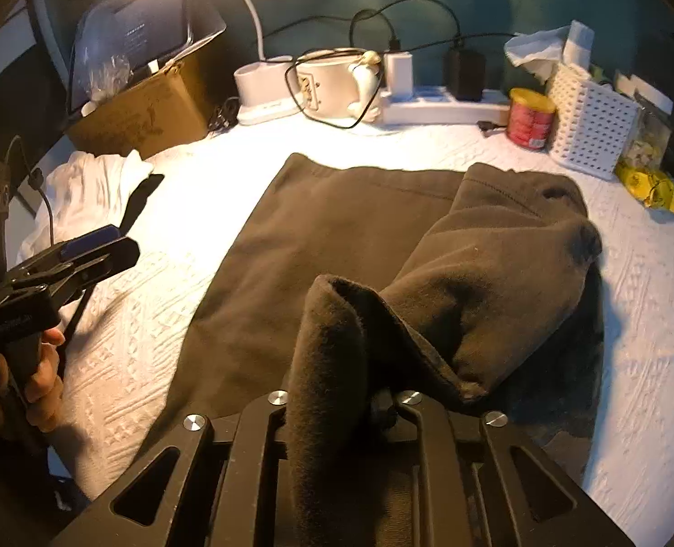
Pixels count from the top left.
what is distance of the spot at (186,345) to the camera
0.170 meters
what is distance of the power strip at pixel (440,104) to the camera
0.267 meters
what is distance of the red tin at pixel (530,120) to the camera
0.214 meters
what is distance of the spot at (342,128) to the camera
0.294 meters
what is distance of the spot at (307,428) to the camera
0.067 meters
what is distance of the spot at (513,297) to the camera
0.104 meters
